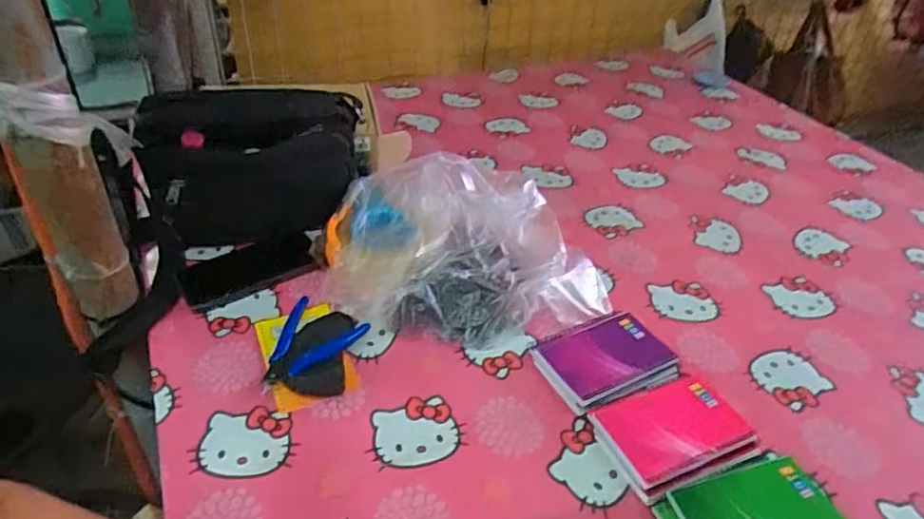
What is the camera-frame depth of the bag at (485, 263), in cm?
72.4
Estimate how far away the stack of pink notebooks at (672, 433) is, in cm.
56.4
